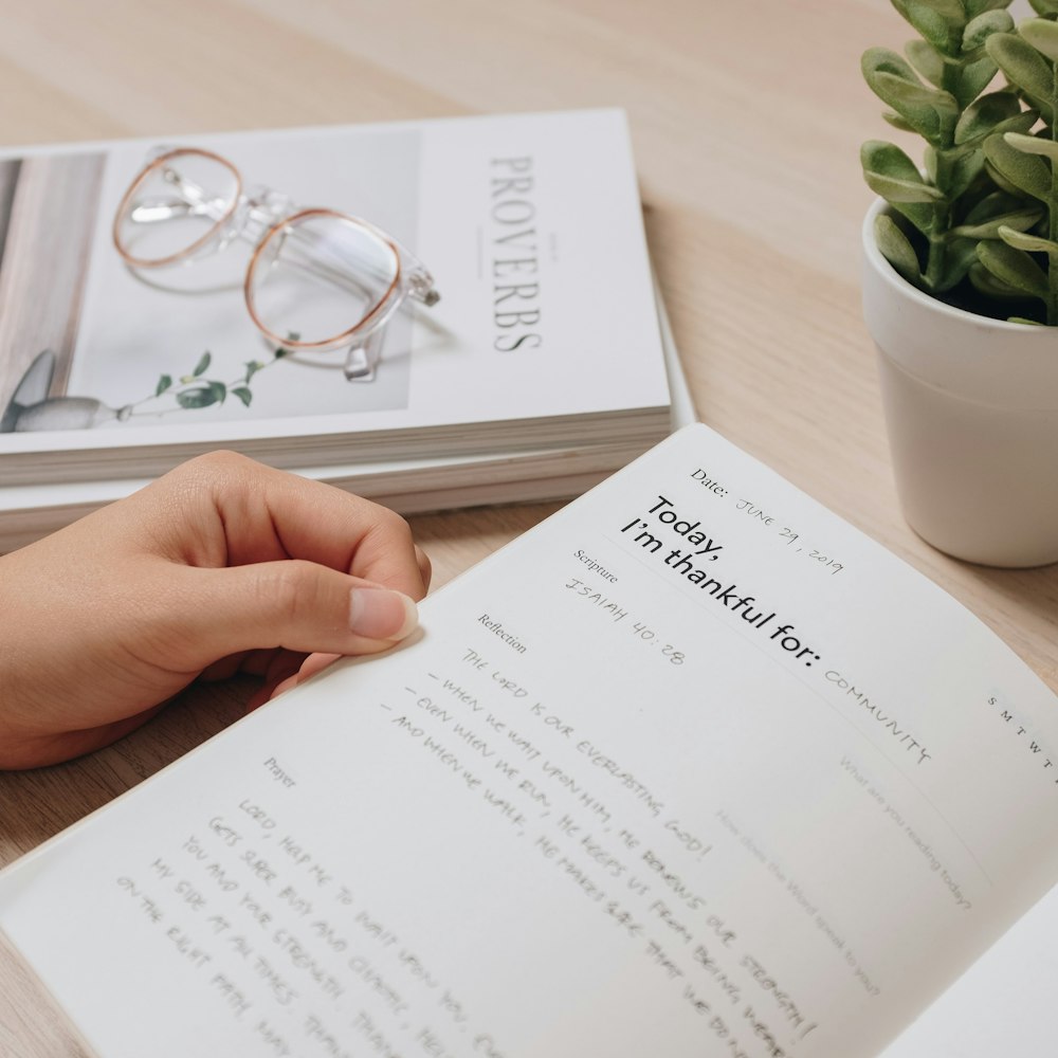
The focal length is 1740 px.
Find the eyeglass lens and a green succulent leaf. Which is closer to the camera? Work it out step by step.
Eyeglass lens: pixel (320, 277), depth ≈ 66.1 cm
Green succulent leaf: pixel (910, 94), depth ≈ 48.5 cm
Depths: 48.5 < 66.1
Answer: green succulent leaf
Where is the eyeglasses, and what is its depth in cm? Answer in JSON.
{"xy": [288, 255], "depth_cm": 67.0}
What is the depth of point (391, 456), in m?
0.60
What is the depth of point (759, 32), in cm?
80.2
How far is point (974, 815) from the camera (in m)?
0.47
